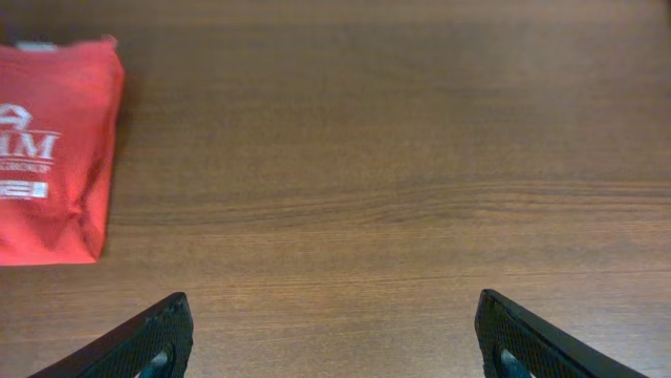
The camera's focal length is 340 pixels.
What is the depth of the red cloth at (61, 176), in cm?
35.4
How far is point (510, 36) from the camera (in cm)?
46.1
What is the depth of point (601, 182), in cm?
40.1
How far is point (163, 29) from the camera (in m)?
0.436
